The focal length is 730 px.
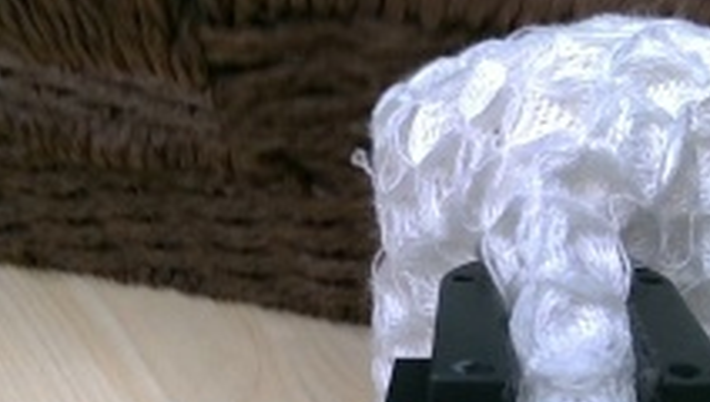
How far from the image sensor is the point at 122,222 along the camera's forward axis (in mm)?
213

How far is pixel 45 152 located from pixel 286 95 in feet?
0.236

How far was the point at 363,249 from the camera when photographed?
0.189 metres

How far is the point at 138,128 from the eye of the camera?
0.177 meters

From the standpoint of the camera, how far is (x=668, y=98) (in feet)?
0.282

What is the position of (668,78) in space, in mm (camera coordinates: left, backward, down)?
(-39, -86, -15)

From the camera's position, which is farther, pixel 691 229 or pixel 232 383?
pixel 232 383

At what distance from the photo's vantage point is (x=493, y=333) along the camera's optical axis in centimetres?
8.1

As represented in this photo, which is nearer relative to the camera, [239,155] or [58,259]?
[239,155]

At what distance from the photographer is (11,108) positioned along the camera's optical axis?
0.184 meters

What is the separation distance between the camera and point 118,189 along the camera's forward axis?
20.3 cm

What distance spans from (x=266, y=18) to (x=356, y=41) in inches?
0.65

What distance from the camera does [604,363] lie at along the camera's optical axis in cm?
7.4

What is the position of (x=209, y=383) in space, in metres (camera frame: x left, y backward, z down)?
(0.041, -0.214, 0.052)

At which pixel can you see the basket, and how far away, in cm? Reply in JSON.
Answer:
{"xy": [72, 78], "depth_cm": 16.6}

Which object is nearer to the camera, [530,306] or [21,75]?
[530,306]

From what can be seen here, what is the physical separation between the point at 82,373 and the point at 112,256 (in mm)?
35

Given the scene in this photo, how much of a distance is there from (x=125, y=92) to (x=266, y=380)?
0.090 metres
